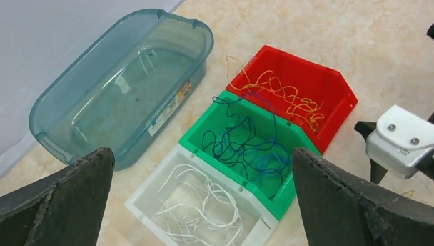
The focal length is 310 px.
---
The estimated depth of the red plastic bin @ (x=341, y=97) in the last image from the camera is 20.2 inches.
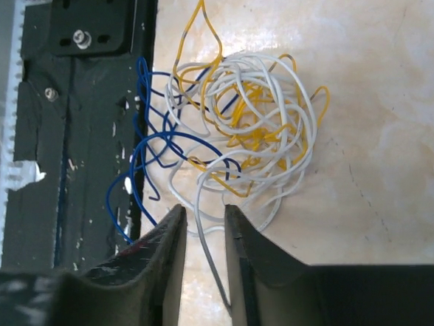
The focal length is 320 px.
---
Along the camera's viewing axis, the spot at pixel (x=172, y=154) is 8.9 inches out.
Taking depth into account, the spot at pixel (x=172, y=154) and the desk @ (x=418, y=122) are 6.1 inches apart.
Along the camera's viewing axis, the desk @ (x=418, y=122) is 7.2 inches out.
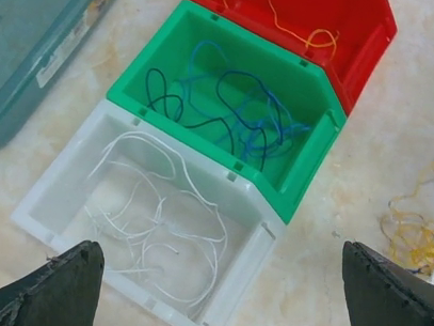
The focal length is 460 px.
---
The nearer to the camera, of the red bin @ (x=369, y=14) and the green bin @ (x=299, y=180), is the green bin.
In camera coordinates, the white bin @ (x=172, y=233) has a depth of 16.2 inches.
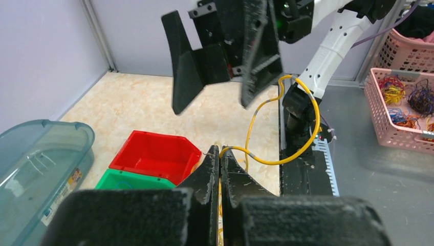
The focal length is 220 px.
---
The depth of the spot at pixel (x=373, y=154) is 23.1 inches.
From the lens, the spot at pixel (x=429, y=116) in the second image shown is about 7.1 inches away.
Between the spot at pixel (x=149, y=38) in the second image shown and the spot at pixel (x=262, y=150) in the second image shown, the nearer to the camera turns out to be the spot at pixel (x=262, y=150) in the second image shown.
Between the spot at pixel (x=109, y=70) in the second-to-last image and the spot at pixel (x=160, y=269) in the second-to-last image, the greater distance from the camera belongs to the spot at pixel (x=109, y=70) in the second-to-last image.
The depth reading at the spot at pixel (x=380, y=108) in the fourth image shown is 24.7 inches.
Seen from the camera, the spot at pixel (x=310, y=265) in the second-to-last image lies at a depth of 16.0 inches.
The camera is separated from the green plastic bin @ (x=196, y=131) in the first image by 19.0 inches.
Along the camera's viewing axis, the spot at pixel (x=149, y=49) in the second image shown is 9.5 inches out.
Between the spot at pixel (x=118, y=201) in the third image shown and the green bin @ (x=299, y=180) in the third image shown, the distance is 6.5 inches.
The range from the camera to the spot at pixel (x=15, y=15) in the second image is 10.7 inches.
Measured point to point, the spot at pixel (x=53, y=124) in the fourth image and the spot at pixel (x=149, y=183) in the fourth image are 13.7 inches apart.
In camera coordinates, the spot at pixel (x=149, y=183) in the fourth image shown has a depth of 18.4 inches.
